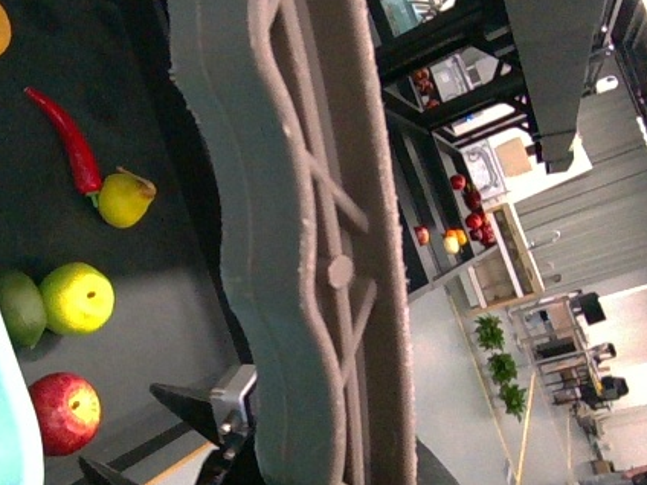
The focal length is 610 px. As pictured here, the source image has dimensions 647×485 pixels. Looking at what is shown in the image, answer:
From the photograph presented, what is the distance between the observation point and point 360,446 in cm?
6.8

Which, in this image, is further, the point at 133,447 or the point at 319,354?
the point at 133,447

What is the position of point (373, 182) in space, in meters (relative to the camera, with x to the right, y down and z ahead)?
(0.005, -0.007, 0.069)

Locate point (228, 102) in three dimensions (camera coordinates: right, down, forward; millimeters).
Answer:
(-10, -14, 64)

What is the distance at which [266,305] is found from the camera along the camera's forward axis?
2.49 inches

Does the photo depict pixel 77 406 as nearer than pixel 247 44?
No

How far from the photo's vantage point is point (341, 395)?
0.206 feet

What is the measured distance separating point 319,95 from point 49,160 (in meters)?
0.745

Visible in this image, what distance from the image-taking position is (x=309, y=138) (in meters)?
0.066

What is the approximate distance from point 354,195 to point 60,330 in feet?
2.074

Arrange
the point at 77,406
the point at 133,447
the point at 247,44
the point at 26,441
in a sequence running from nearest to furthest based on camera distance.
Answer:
1. the point at 247,44
2. the point at 26,441
3. the point at 77,406
4. the point at 133,447

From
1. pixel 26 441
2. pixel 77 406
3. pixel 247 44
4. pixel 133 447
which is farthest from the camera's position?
pixel 133 447

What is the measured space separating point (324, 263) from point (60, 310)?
61.7 cm

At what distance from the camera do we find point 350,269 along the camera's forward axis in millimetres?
67

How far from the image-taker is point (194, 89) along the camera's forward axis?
65mm

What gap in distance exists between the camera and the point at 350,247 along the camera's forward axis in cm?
6.9

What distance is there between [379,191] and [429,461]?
0.117 ft

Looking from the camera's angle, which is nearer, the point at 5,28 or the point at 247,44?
the point at 247,44

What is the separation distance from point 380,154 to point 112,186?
0.755 m

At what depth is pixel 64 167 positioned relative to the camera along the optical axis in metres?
0.749

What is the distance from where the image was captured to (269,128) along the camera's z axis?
0.063m

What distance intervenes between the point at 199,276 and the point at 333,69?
0.898m

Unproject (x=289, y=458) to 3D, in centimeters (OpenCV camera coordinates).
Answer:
(-0.4, 2.3, 6.4)
